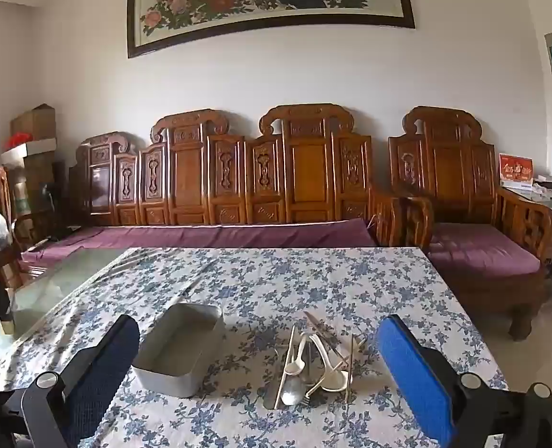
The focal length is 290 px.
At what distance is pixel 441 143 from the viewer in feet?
4.67

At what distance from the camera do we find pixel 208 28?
4.813ft

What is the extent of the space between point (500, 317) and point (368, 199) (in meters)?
0.95

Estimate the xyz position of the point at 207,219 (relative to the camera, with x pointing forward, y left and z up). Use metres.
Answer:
(1.675, 0.396, 0.029)

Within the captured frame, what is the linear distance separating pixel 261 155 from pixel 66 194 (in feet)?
5.02

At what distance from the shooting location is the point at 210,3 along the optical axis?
4.606 ft

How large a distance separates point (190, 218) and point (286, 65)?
1.05 m

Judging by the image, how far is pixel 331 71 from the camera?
1476 millimetres

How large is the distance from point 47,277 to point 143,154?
3.636ft

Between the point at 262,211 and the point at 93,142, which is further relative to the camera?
the point at 93,142

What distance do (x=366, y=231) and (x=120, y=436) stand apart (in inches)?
50.85

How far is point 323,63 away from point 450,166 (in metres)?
0.91

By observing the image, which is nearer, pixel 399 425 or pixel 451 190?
pixel 399 425

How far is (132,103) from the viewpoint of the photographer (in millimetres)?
1679

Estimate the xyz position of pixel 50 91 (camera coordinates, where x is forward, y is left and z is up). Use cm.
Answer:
(170.0, 181.9, 112.7)

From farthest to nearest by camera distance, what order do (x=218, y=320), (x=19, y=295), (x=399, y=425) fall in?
(x=19, y=295)
(x=218, y=320)
(x=399, y=425)

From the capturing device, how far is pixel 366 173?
4.984 feet

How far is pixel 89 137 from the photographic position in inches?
70.15

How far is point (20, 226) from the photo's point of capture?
1.37 meters

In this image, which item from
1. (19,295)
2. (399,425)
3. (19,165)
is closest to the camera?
(399,425)

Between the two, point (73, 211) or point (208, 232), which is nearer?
point (208, 232)

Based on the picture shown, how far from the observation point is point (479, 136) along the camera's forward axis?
137.3cm

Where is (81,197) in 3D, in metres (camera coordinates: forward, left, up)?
(1.817, 1.417, 0.213)
